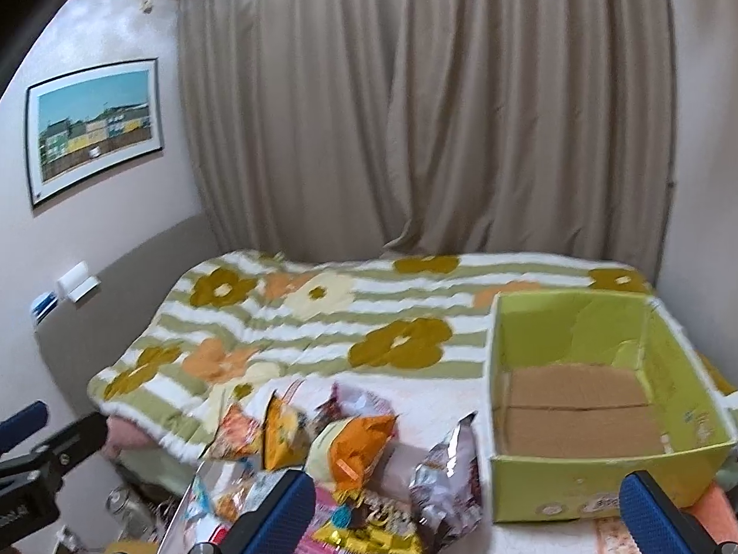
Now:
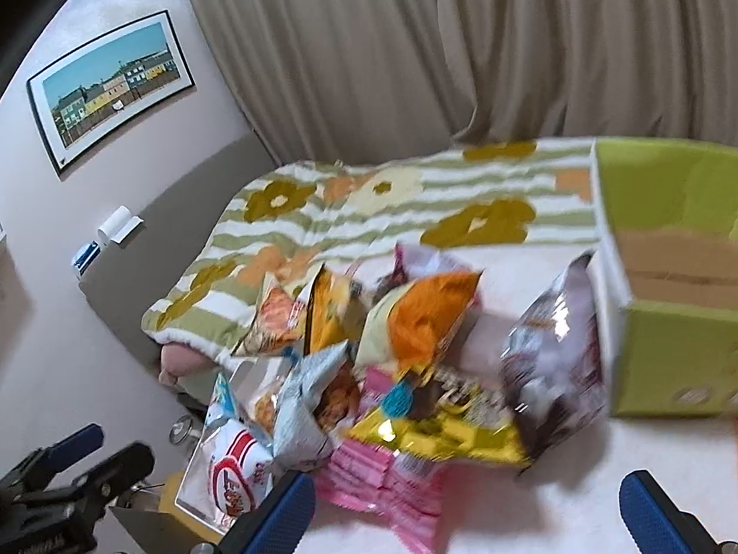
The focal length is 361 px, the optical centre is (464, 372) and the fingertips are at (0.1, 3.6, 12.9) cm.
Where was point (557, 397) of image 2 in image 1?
[443, 517]
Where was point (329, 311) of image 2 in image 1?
[281, 435]
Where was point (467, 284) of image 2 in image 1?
[387, 424]
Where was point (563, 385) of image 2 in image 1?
[447, 510]
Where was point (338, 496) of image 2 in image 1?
out of view
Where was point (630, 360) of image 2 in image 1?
[499, 489]
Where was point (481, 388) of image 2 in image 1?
[395, 508]
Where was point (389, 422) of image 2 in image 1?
[337, 531]
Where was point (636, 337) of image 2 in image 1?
[501, 476]
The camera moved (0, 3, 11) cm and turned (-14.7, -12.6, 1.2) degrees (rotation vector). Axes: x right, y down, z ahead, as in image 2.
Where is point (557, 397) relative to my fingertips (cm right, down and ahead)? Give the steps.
In image 1: (443, 517)
Lens distortion: too large to triangulate
Depth by eye ≈ 18.9 cm
Right of the camera = (x − centre x) × depth ÷ focal length = (557 − 464) × 18.9 ÷ 361 = 4.9 cm
Down from the camera = (y − centre y) × depth ÷ focal length = (397 − 372) × 18.9 ÷ 361 = 1.3 cm
From the fingertips = (right, down, depth) − fingertips = (4.9, 1.3, 18.9) − (0.1, 3.6, 12.9) = (4.8, -2.3, 6.0) cm
If I closed now, would that point be between the fingertips? no
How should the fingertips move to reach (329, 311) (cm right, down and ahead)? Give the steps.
In image 1: (281, 435)
Lens distortion: too large to triangulate
Depth by eye ≈ 33.0 cm
Right of the camera ≈ -13.2 cm
Down from the camera ≈ -5.9 cm
From the fingertips = (right, down, depth) − fingertips = (-13.2, -5.9, 33.0) − (0.1, 3.6, 12.9) = (-13.3, -9.5, 20.1) cm
If I closed now, would that point be between the fingertips? no
